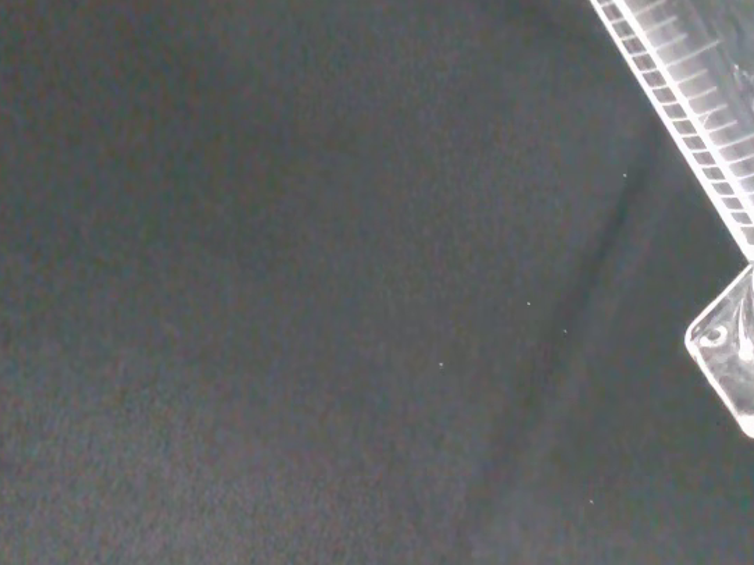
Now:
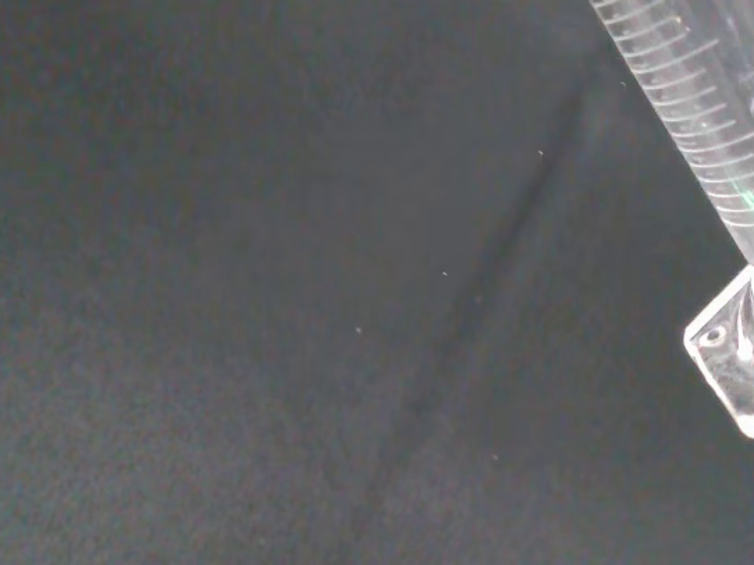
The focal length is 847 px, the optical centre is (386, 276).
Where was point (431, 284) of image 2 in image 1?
[515, 315]
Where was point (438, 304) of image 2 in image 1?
[523, 336]
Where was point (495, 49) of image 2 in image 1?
[573, 72]
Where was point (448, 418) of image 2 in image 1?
[538, 457]
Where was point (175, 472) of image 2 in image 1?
[257, 515]
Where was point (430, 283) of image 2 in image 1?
[514, 314]
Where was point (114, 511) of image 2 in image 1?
[196, 557]
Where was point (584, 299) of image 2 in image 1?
[678, 330]
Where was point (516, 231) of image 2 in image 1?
[602, 259]
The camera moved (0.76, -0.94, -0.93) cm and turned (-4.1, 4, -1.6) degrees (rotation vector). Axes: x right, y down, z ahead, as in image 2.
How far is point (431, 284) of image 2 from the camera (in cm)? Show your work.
Match in image 1: (515, 315)
Lens distortion: small
Corrected for the turn = (515, 315) rotated by (4.1, -4, 1.6) degrees = (455, 257)
Disparity in y = 257 − 284 = -27 px
Pixels from centre = 257 − 276 = -19 px
Depth = (focal length × move down − pixels from centre × move ahead) / disparity = (847 × (-0.94) − (-19) × (-0.93)) / (-27) = (-796.18 − 17.67) / (-27) = -813.85 / (-27) = 30.1 cm
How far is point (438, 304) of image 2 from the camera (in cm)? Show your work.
Match in image 1: (523, 336)
Lens distortion: small
Corrected for the turn = (523, 336) rotated by (4.1, -4, 1.6) degrees = (462, 278)
Disparity in y = 278 − 304 = -26 px
Pixels from centre = 278 − 276 = 2 px
Depth = (focal length × move down − pixels from centre × move ahead) / disparity = (847 × (-0.94) − 2 × (-0.93)) / (-26) = (-796.18 − (-1.86)) / (-26) = -794.32 / (-26) = 30.6 cm
